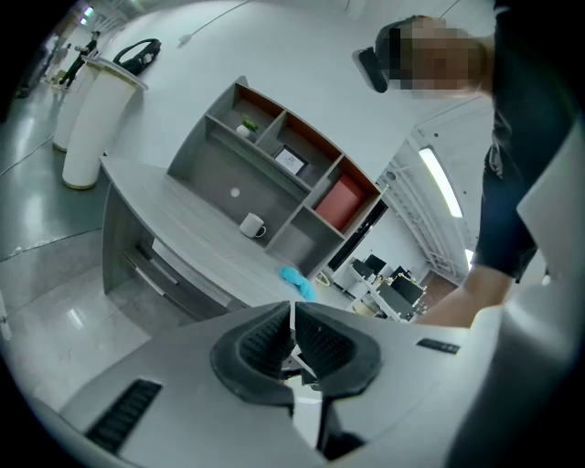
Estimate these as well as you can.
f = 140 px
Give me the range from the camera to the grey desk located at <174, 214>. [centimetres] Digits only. 34.7
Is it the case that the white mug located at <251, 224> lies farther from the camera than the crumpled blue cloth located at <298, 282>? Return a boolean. True
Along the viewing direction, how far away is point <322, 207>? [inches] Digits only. 26.2
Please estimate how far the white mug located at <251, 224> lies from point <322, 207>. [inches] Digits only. 13.7
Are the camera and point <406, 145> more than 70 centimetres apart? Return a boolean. True
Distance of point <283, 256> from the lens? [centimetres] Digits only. 73.8
